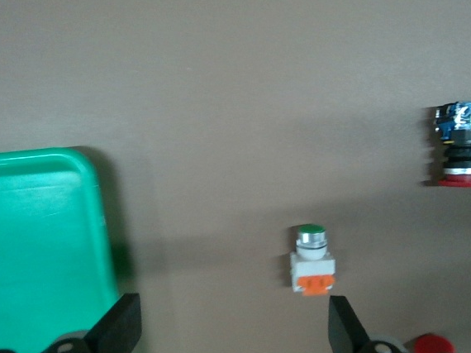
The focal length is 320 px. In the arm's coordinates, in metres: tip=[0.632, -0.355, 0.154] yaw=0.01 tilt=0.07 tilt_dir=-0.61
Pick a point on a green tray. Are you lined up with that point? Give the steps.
Green tray: pixel (51, 280)
Going straight down, the gripper lands at: (235, 236)
Gap right in the picture ≈ -0.182 m
Gap up in the picture ≈ -0.038 m
Picture right, in the arm's axes = (cos(yaw), sin(yaw)) = (cos(0.01), sin(0.01)) = (1.000, 0.010)
Picture up, in the arm's axes = (-sin(yaw), cos(yaw)) = (-0.010, 1.000)
Move = gap right × picture right + gap up × picture up = -0.182 × (1.000, 0.010) + (-0.038) × (-0.010, 1.000) = (-0.182, -0.040) m
Goal = tip + move = (0.632, -0.355) + (-0.182, -0.040) = (0.450, -0.395) m
Distance to move = √((-0.182)² + (-0.040)²) = 0.186 m
Lined up (within 0.02 m)? 0.186 ≥ 0.02, so no
